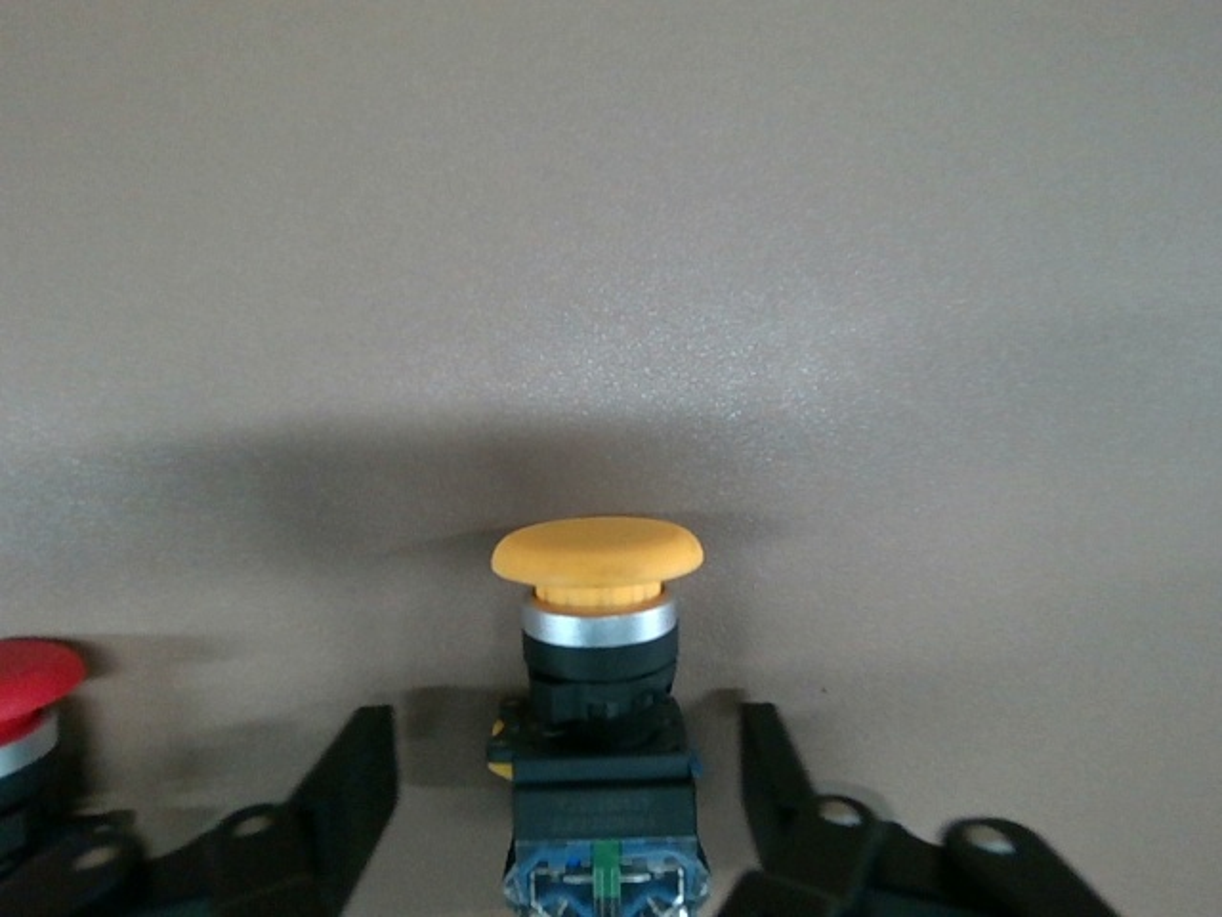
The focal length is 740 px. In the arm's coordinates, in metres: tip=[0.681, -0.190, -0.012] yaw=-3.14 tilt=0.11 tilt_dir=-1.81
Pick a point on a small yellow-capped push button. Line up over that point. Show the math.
Small yellow-capped push button: at (596, 564)
Spot straight below the gripper: (567, 730)
Gap right in the picture ≈ 0.007 m
Gap up in the picture ≈ 0.041 m
Picture right, in the arm's axes = (cos(yaw), sin(yaw)) = (cos(-3.14), sin(-3.14)) = (-1.000, -0.002)
Picture up, in the arm's axes = (-sin(yaw), cos(yaw)) = (0.002, -1.000)
Move = gap right · picture right + gap up · picture up = 0.007 · (-1.000, -0.002) + 0.041 · (0.002, -1.000) = (-0.007, -0.041) m
Goal = tip + move = (0.681, -0.190) + (-0.007, -0.041) = (0.674, -0.231) m
Distance to move = √((-0.007)² + (-0.041)²) = 0.042 m
Lined up before moving (within 0.02 m)? 0.042 ≥ 0.02, so no
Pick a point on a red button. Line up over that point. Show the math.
Red button: at (41, 669)
Spot straight below the gripper: (567, 730)
Gap right in the picture ≈ -0.103 m
Gap up in the picture ≈ 0.020 m
Picture right, in the arm's axes = (cos(yaw), sin(yaw)) = (cos(-3.14), sin(-3.14)) = (-1.000, -0.002)
Picture up, in the arm's axes = (-sin(yaw), cos(yaw)) = (0.002, -1.000)
Move = gap right · picture right + gap up · picture up = -0.103 · (-1.000, -0.002) + 0.020 · (0.002, -1.000) = (0.103, -0.020) m
Goal = tip + move = (0.681, -0.190) + (0.103, -0.020) = (0.784, -0.210) m
Distance to move = √(0.103² + (-0.020)²) = 0.105 m
Lined up before moving (within 0.02 m)? 0.105 ≥ 0.02, so no
